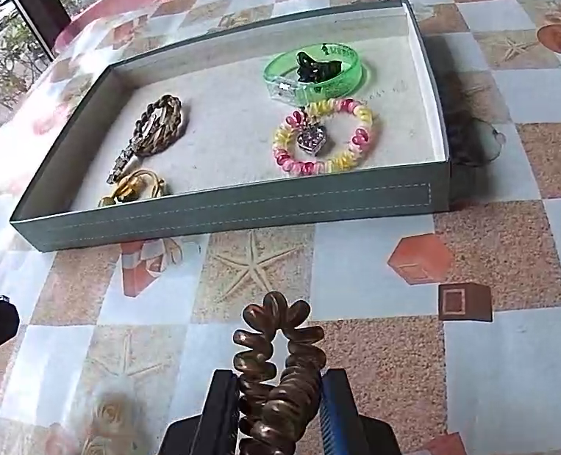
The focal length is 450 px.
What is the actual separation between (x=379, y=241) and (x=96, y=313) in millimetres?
170

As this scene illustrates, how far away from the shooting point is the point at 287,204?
0.239 metres

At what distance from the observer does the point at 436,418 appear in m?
0.166

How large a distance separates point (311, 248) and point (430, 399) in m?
0.102

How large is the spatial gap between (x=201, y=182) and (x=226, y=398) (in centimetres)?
21.0

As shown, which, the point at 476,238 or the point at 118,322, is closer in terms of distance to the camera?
the point at 476,238

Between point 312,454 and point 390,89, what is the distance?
24.5cm

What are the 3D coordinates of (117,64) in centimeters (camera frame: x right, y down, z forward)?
(-16.1, -16.6, 41.2)

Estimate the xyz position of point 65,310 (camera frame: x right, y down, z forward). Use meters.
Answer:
(-0.138, 0.051, 0.264)

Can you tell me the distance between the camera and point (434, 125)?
25.3 cm

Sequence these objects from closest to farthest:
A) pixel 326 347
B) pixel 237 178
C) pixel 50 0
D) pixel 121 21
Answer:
pixel 326 347, pixel 237 178, pixel 121 21, pixel 50 0

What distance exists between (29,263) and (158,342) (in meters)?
0.151

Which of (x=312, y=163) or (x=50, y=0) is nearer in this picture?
(x=312, y=163)

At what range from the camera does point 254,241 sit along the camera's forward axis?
10.02 inches

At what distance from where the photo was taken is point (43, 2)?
1086 millimetres

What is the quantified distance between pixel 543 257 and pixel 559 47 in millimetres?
218

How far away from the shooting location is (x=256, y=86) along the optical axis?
0.355 metres

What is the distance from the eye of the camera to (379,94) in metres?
0.306

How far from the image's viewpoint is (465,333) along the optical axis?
0.610ft

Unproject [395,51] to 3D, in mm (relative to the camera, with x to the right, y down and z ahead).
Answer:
(93, -145, 343)

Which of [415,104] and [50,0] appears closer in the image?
[415,104]

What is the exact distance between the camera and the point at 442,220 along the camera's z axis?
228mm

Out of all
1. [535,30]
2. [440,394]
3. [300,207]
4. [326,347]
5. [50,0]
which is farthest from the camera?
[50,0]
